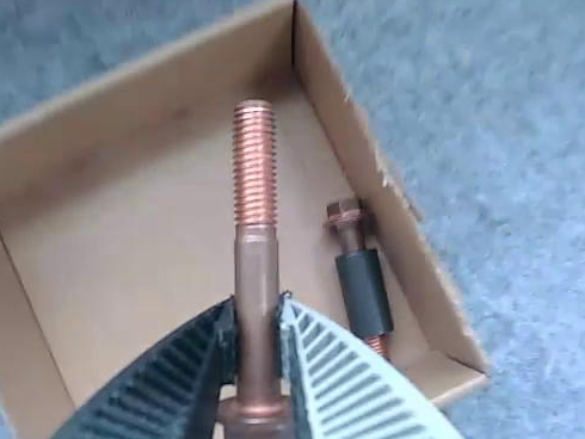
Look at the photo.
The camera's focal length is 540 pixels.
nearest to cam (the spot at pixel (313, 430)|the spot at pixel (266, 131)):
The spot at pixel (313, 430).
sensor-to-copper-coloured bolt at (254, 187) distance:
11.9 cm.
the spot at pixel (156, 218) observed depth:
24.0 cm.
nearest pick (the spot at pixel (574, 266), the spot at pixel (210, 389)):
The spot at pixel (210, 389).
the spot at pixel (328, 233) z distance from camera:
24.1 cm.
